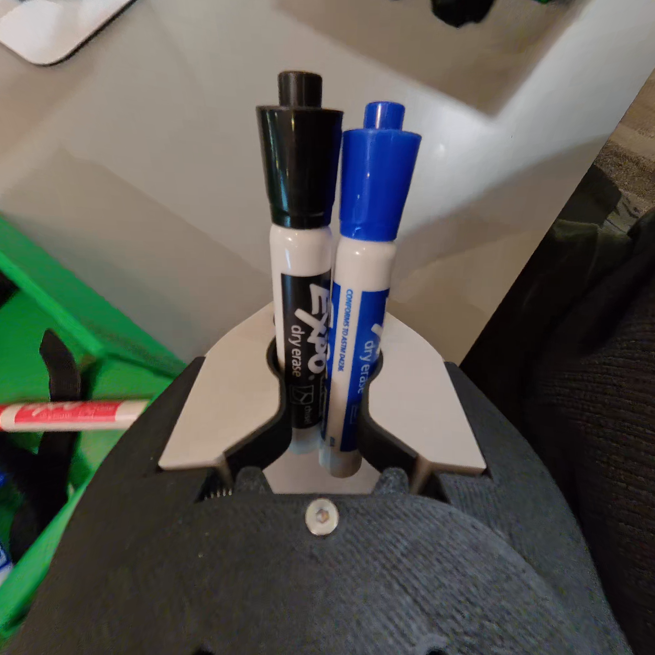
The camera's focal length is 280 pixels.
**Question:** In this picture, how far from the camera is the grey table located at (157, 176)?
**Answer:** about 242 mm

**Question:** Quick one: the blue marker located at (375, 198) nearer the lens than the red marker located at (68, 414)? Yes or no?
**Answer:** yes

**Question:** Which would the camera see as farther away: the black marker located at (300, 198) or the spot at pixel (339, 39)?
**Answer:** the spot at pixel (339, 39)

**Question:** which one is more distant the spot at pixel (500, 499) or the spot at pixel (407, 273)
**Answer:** the spot at pixel (407, 273)

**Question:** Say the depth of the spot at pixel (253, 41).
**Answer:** about 272 mm

